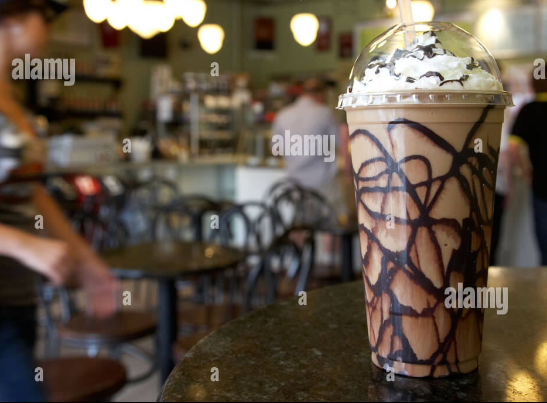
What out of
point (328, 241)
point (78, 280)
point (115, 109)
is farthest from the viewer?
point (115, 109)

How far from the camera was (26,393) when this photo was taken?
1.53 m

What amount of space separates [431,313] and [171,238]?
3634mm

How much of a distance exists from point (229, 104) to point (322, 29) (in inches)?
83.9

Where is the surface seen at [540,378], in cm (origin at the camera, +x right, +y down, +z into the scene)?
(32, 21, 76)

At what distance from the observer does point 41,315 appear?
4.73m

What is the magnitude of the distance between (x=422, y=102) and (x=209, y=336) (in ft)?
1.55

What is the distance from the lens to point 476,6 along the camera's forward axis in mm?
9159

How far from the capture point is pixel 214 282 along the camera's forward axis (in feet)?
12.0

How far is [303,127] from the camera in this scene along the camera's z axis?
505 centimetres

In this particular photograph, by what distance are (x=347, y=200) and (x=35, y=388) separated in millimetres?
4164

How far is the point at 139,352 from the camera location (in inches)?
163

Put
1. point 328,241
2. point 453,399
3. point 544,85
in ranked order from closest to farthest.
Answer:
point 453,399 → point 544,85 → point 328,241

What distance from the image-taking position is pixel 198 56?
36.1ft

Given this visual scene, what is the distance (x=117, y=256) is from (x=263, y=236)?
321 centimetres

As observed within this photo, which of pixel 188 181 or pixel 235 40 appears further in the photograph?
pixel 235 40

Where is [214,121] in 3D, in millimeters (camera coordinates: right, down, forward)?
(-961, -1293, 10190)

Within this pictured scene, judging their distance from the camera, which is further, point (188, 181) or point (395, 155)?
point (188, 181)

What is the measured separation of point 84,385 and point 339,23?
9.41 m

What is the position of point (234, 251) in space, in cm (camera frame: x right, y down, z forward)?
(-19, 24, 310)

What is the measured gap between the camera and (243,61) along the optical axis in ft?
37.7

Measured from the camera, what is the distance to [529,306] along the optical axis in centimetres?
109

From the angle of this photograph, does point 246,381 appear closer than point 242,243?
Yes
